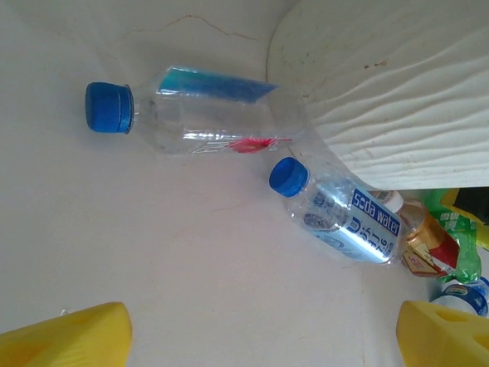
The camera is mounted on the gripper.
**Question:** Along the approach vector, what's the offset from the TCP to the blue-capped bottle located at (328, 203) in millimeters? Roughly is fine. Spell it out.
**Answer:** one hundred eighty-three millimetres

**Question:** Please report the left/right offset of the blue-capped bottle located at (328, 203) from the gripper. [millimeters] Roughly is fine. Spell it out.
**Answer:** fifty-eight millimetres to the right

